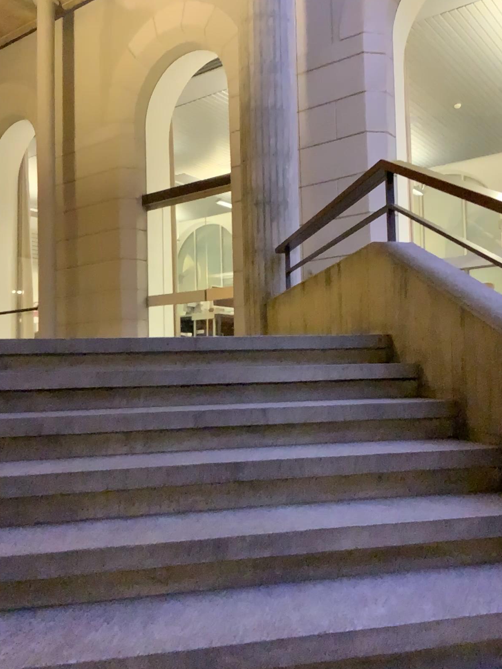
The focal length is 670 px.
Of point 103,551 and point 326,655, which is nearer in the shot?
point 326,655

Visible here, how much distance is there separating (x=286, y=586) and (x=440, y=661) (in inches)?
16.6

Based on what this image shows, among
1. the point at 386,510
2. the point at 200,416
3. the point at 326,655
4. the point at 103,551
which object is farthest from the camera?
the point at 200,416

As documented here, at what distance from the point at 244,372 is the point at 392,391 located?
2.15ft

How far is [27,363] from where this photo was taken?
9.43ft

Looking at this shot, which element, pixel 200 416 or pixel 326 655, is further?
pixel 200 416

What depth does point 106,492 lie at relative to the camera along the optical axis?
2.12 m

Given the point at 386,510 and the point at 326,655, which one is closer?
the point at 326,655

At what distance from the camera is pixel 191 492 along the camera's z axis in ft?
7.19

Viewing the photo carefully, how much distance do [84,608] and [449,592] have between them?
36.5 inches

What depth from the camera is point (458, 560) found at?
1.94 metres

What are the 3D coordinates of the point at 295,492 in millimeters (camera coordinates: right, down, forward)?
(147, 521, 2220)

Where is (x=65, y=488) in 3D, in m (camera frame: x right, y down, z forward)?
(-0.57, 0.47, 2.07)

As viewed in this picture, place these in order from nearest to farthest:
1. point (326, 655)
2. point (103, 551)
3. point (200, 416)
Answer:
point (326, 655) → point (103, 551) → point (200, 416)

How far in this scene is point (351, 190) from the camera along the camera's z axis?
4083mm

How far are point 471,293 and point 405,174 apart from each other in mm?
842

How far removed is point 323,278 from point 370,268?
0.82m

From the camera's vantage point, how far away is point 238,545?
6.09 feet

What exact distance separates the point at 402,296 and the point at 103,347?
1.44 meters

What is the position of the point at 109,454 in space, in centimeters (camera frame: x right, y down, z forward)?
(-47, 40, 226)

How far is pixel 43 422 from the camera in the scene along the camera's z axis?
2365 mm

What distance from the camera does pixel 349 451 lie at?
2.36 m

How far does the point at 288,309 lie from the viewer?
4.84 metres
